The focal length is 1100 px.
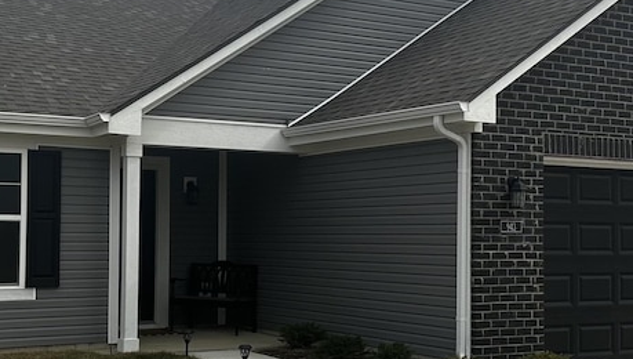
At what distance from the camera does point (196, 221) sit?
15105 mm

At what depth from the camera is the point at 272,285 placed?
46.6 ft

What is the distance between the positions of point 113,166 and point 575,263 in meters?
5.16

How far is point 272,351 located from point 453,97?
12.2 feet

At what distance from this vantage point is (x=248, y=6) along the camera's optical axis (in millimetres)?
15200

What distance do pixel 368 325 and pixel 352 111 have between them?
2383 mm

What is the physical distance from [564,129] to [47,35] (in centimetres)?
687

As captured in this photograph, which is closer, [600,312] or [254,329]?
[600,312]

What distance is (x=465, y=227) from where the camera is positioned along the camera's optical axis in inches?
421

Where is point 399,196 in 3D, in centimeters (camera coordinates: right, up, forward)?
(87, -18, 1171)

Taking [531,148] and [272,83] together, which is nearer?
[531,148]

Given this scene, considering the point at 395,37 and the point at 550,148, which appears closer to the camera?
the point at 550,148

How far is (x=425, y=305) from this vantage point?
11262 mm

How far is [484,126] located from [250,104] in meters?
3.28

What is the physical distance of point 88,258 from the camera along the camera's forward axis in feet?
40.5

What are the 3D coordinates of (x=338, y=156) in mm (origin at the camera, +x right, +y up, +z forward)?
(254, 267, 12769)

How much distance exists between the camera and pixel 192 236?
49.4 ft

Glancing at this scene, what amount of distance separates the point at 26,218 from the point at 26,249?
1.08ft

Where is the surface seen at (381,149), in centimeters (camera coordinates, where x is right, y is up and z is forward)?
(71, 33, 1203)

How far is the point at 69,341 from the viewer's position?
12.3m

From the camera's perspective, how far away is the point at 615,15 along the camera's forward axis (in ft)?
38.7
